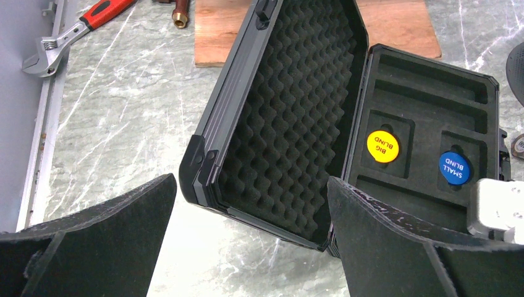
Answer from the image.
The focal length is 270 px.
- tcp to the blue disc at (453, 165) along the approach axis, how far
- 14.6 centimeters
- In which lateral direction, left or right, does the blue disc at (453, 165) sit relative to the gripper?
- right
